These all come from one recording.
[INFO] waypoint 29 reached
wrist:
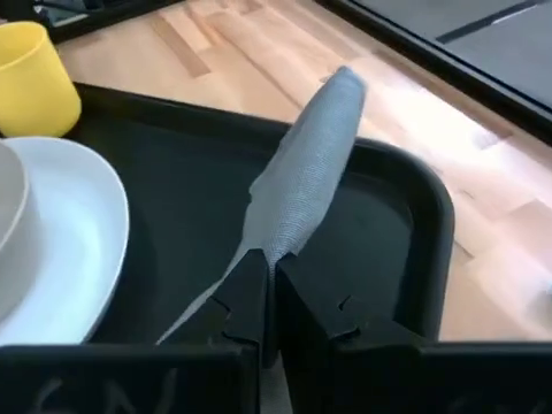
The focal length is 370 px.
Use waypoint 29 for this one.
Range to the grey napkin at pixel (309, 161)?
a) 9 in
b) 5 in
b
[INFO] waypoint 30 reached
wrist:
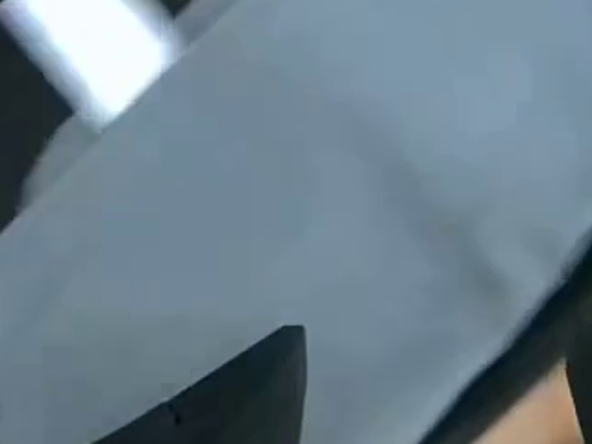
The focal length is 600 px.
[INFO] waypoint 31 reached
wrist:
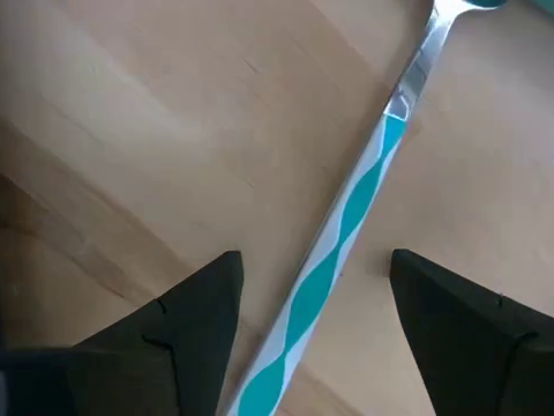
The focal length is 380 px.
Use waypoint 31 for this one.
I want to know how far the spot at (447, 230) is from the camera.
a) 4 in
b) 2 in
a
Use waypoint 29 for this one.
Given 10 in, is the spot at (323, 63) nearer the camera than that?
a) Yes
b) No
b
